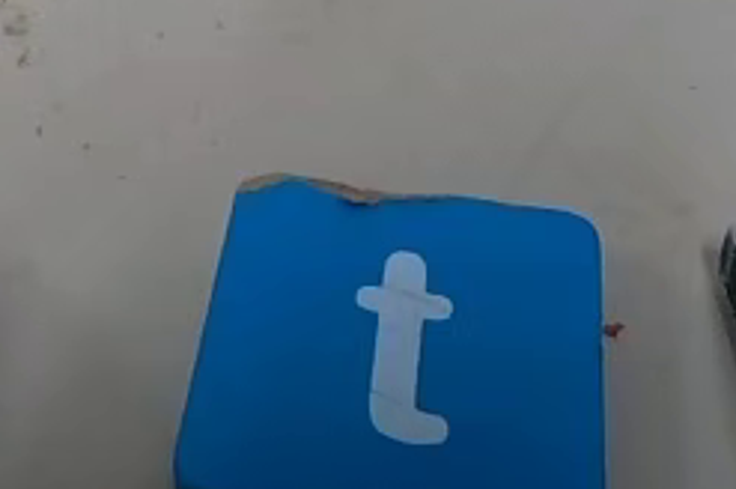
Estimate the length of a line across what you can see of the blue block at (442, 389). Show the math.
Actual size ≈ 3.0 cm
Endpoints: (199, 352), (603, 414)
Size in pixels = sqrt((603 - 199)^2 + (414 - 352)^2) = 409 px
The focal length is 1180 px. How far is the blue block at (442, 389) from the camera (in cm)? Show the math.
Distance = focal length * actual size / size in pixels = 1180 * 3.0 / 409 = 8.7 cm
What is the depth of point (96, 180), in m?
0.111
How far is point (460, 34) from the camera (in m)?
0.124
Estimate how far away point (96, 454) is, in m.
0.092
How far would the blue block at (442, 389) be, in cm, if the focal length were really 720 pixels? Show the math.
Distance = focal length * actual size / size in pixels = 720 * 3.0 / 409 = 5.3 cm
